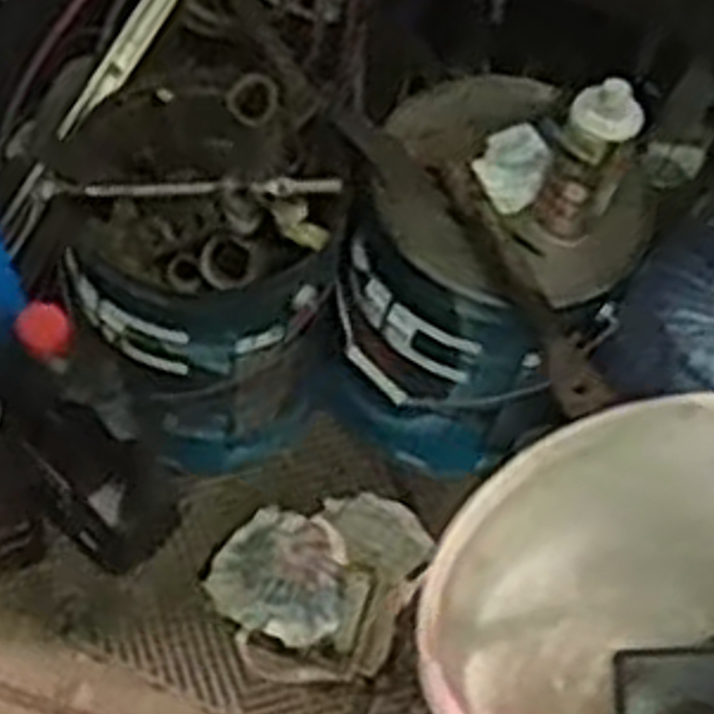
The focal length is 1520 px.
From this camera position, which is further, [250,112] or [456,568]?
[250,112]

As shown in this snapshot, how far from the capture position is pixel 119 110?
1.566m

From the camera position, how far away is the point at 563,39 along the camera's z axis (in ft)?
5.651

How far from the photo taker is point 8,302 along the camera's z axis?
4.974 feet

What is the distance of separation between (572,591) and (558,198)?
50.2cm

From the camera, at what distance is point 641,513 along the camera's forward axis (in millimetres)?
1068

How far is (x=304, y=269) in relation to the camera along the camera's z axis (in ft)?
5.091

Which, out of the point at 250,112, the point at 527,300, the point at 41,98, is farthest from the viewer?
the point at 41,98

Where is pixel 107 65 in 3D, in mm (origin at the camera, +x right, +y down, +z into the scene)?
(-283, -332, 1710)

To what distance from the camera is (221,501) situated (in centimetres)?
167.5

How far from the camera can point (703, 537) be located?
1080 mm

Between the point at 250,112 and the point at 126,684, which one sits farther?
the point at 126,684

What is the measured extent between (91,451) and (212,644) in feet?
0.818

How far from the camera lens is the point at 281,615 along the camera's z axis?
1639 mm

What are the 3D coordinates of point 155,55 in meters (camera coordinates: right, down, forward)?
(-0.234, -0.349, 1.750)

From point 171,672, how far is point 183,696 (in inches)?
1.10

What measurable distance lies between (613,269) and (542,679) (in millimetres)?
514

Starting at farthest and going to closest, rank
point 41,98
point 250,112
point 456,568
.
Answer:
point 41,98, point 250,112, point 456,568

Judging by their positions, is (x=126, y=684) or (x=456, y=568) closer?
(x=456, y=568)

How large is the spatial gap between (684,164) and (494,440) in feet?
1.249

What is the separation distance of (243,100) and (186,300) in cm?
27.3

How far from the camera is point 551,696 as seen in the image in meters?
1.088

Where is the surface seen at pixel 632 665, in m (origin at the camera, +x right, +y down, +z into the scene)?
(0.198, 0.223, 1.115)
